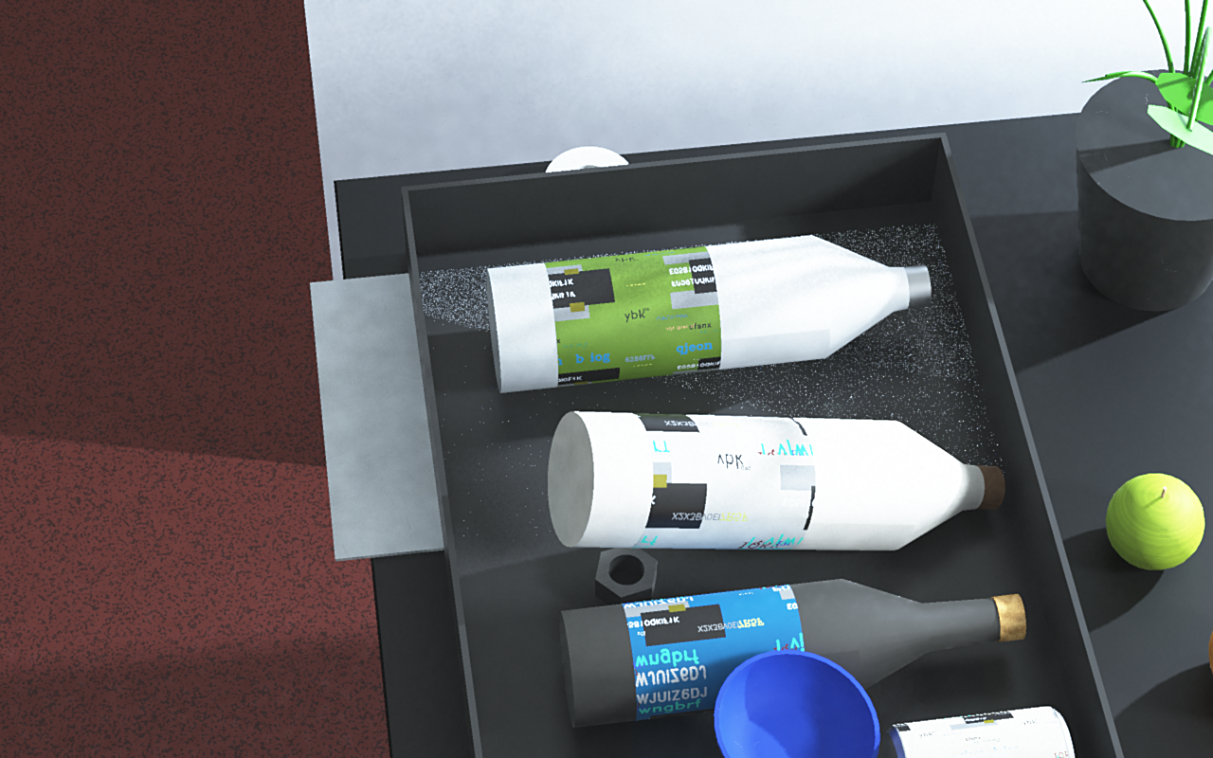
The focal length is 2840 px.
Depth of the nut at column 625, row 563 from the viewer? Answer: About 192 cm.
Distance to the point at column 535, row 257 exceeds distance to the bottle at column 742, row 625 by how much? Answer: About 28 cm.
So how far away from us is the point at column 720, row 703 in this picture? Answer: About 178 cm.
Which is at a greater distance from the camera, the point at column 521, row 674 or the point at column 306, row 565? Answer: The point at column 306, row 565.
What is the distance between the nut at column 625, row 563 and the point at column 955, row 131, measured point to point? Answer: About 48 cm.
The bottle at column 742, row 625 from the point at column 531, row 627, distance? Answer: About 16 cm.
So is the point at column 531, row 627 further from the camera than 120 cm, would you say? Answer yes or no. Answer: Yes.
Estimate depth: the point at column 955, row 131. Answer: About 218 cm.
